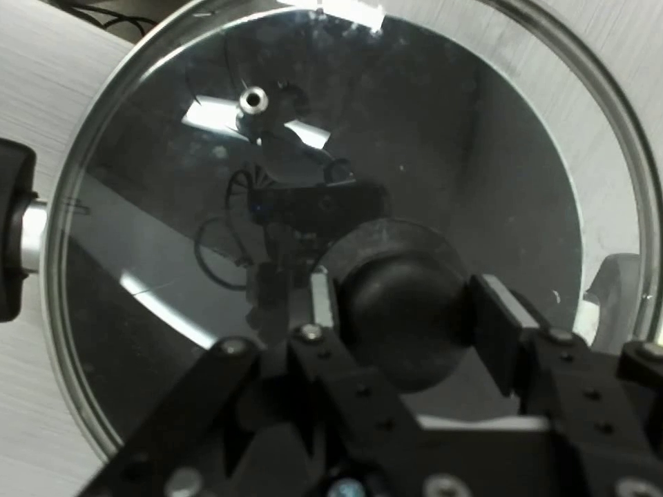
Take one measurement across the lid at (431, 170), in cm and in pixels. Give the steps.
Physical span ≈ 25.2 cm
Endpoints: (47, 249), (640, 128)
Apparent span = √((640 − 47)² + (249 − 128)²) = 605 px
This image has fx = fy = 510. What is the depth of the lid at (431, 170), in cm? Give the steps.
Depth = focal length × physical span / apparent span = 510 × 25.2 / 605 = 21.2 cm
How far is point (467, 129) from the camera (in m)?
0.22
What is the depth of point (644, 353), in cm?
11.7
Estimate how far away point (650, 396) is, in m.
0.11
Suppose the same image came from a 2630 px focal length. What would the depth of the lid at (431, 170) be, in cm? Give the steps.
Depth = focal length × physical span / apparent span = 2630 × 25.2 / 605 = 109.5 cm
